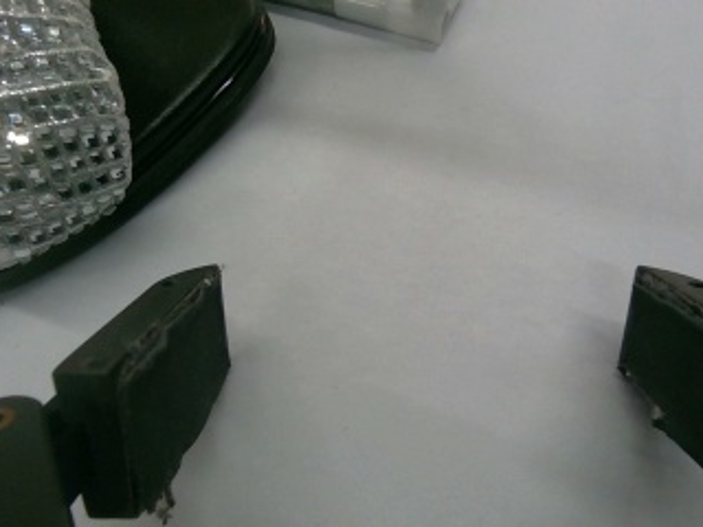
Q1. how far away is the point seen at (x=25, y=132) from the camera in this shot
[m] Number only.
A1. 0.089

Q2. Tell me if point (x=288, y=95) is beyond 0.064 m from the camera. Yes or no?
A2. Yes.

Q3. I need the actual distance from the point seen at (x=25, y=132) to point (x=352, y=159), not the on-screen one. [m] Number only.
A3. 0.073

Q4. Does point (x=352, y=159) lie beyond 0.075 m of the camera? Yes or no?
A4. Yes.

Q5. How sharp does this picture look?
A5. Slightly soft and grainy

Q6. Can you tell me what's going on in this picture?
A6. Two dark gripper fingers are spread apart over a plain whitish surface, with a shiny black item bearing a glittery band at the upper left and part of a clear and white item at the top edge.

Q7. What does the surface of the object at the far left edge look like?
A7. Sparkly grid of clear, gem-like squares

